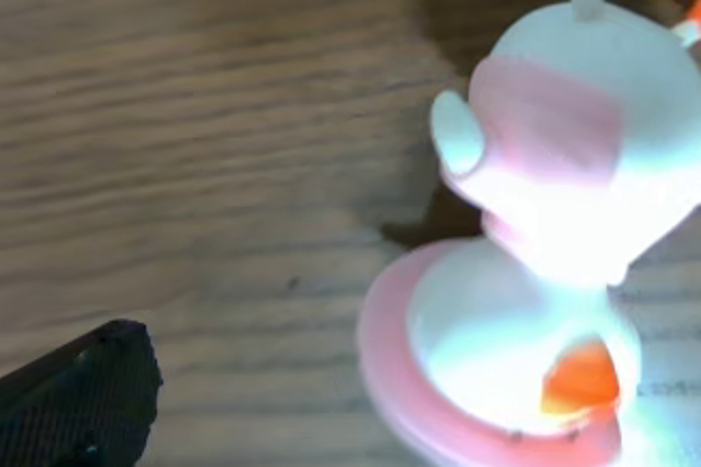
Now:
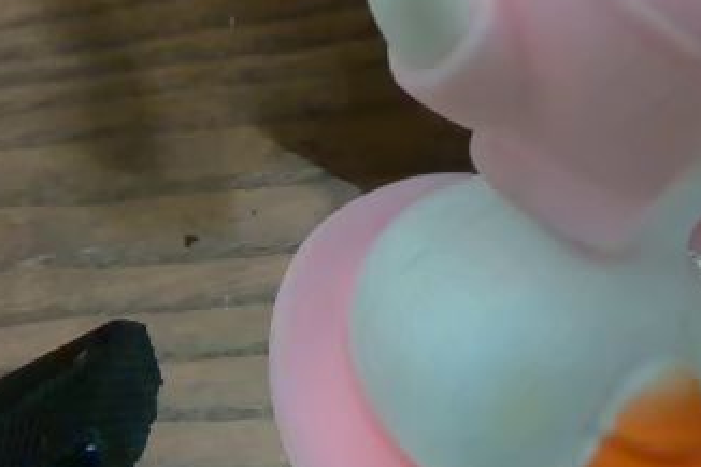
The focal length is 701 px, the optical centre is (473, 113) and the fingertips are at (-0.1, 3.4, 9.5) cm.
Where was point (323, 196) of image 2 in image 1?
[383, 253]
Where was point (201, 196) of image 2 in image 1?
[301, 254]
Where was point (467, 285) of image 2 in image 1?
[478, 293]
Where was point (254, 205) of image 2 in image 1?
[337, 259]
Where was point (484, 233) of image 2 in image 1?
[485, 267]
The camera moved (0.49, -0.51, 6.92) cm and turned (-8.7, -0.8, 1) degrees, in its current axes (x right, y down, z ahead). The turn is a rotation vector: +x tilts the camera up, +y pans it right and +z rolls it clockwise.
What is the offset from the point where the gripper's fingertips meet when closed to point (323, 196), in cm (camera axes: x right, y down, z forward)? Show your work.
Same point in image 1: (383, 253)
Lens distortion: small
Without the rotation = (383, 253) rotated by (8.7, 0.8, -1) degrees = (396, 146)
Shift in x = 396 - 323 = 73 px
Pixels from centre = 396 - 473 = -77 px
Depth = (focal length * move right - pixels from centre * move ahead) / shift = (701 * 0.49 - (-77) * 6.92) / 73 = (343.49 - (-532.84)) / 73 = 876.33 / 73 = 12.0 cm
Right of the camera = (x - centre x) * depth / focal length = (323 - 473) * 12.0 / 701 = -2.6 cm
Down from the camera = (y - centre y) * depth / focal length = (196 - 113) * 12.0 / 701 = 1.4 cm
From the fingertips = (right, down, depth) - fingertips = (-2.6, 1.4, 12.0) - (-0.1, 3.4, 9.5) = (-2.5, -2.0, 2.5) cm
Between the fingers? no
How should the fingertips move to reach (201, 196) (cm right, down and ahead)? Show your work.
Same point in image 1: (301, 254)
Lens distortion: small
Without the rotation = (301, 254) rotated by (8.7, 0.8, -1) degrees = (316, 148)
Shift in x = 316 - 201 = 115 px
Pixels from centre = 316 - 473 = -157 px
Depth = (focal length * move right - pixels from centre * move ahead) / shift = (701 * 0.49 - (-157) * 6.92) / 115 = (343.49 - (-1086.44)) / 115 = 1429.93 / 115 = 12.4 cm
Right of the camera = (x - centre x) * depth / focal length = (201 - 473) * 12.4 / 701 = -4.8 cm
Down from the camera = (y - centre y) * depth / focal length = (196 - 113) * 12.4 / 701 = 1.5 cm
From the fingertips = (right, down, depth) - fingertips = (-4.8, 1.5, 12.4) - (-0.1, 3.4, 9.5) = (-4.7, -1.9, 2.9) cm
Between the fingers? no
